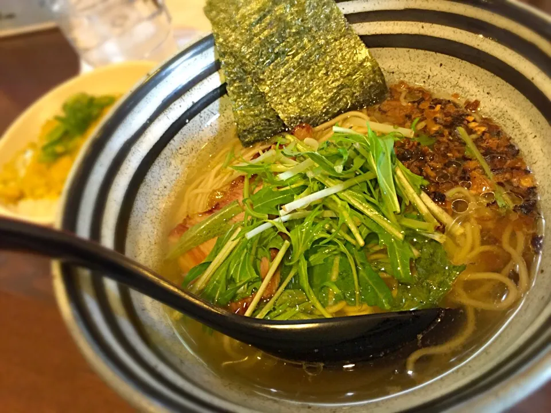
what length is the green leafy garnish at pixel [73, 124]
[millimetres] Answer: 47
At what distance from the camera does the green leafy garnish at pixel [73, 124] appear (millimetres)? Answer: 301
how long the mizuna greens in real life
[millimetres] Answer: 97
